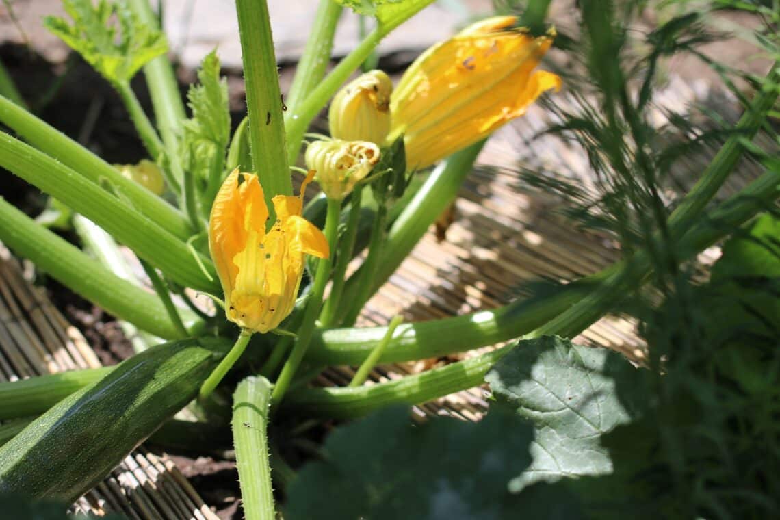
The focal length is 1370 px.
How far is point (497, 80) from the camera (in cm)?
102.2
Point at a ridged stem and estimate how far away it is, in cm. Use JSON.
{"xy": [310, 305], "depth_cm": 94.4}
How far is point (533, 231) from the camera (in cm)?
127.5
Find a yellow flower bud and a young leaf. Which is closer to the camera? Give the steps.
Yellow flower bud: at (467, 88), depth ≈ 102.5 cm
Young leaf: at (563, 404), depth ≈ 88.4 cm
Comparison: 88.4 < 102.5
Closer: young leaf
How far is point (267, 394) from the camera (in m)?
0.974
